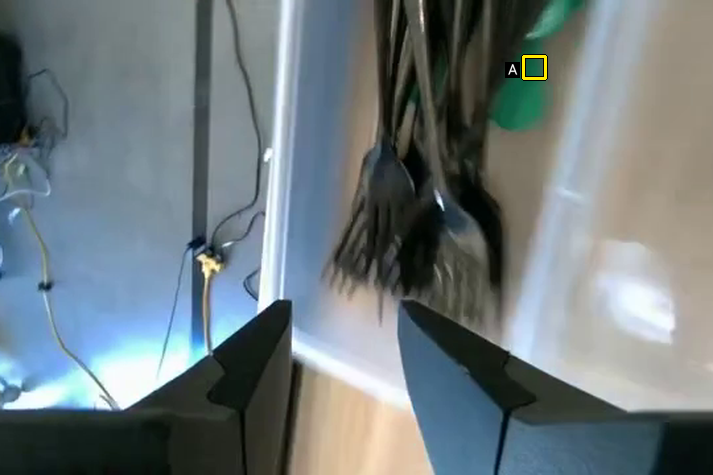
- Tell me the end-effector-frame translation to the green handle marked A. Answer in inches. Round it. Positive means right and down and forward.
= 3, -2, 3
